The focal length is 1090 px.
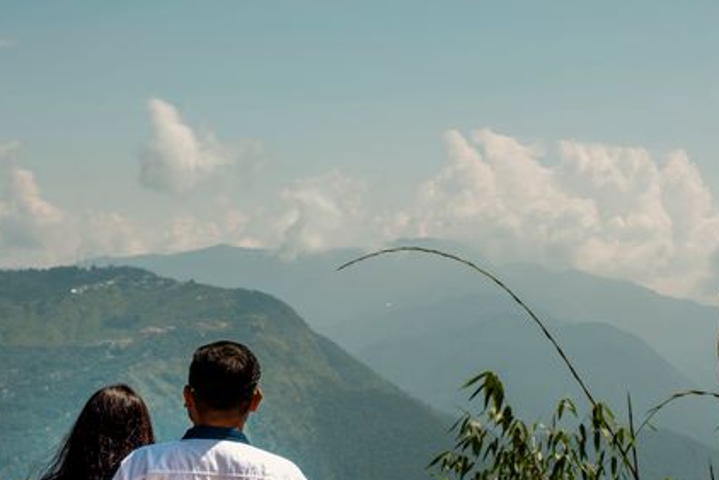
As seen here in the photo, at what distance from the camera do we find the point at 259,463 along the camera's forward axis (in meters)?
2.92

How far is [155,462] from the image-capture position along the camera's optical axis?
2.87 meters

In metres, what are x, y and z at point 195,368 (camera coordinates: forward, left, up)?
(3.01, 0.46, -0.36)

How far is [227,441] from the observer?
2.93m

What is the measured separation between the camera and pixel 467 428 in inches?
233

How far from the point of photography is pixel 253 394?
3041 millimetres

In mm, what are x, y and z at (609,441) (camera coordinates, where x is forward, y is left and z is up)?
(5387, -1225, -1002)

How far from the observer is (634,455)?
16.9 feet

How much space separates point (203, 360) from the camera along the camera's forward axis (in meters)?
2.95

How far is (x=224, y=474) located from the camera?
2882 millimetres

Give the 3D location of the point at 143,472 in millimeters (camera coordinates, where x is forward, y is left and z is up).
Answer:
(2865, 580, -627)

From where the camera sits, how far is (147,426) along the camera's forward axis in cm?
318
